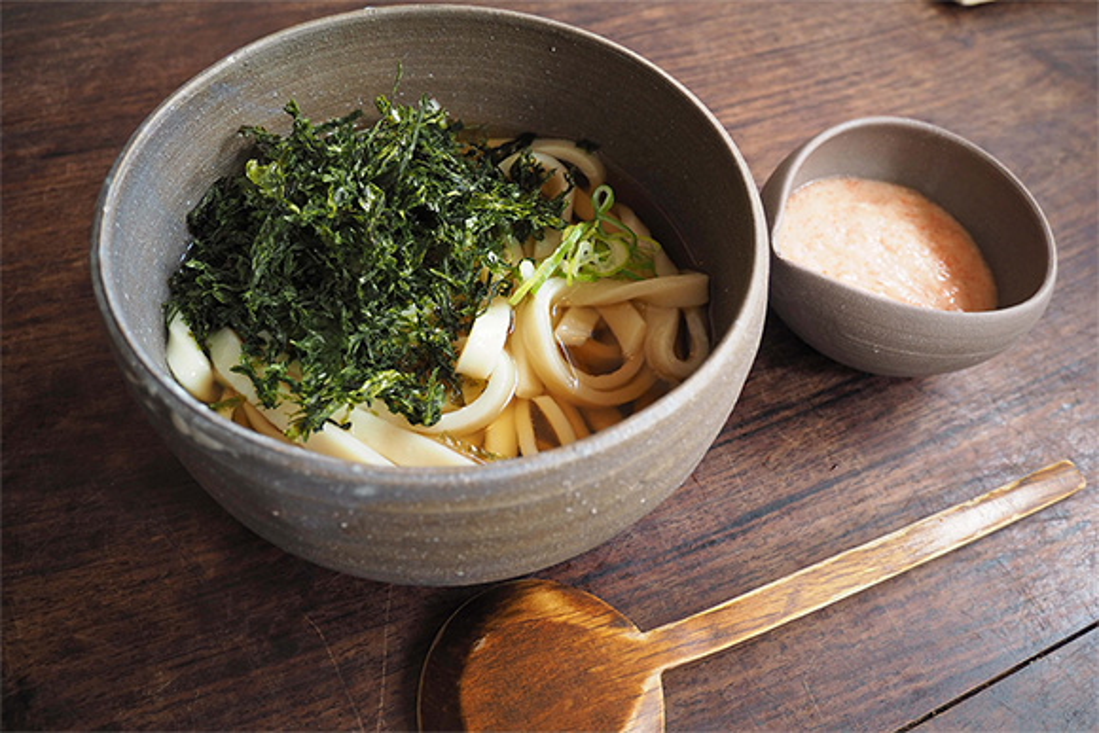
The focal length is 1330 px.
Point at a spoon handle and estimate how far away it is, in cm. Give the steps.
Position in the image: (857, 567)
Edge pixels: (648, 658), (1080, 476)
Apparent size = √((1080 - 648)² + (658 - 476)²) = 469 px
Actual size ≈ 12.5 cm
Depth = focal length × actual size / apparent size = 1330 × 12.5 / 469 = 35.4 cm
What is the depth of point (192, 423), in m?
0.287
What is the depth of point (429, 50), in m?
0.379
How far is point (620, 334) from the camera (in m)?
0.377
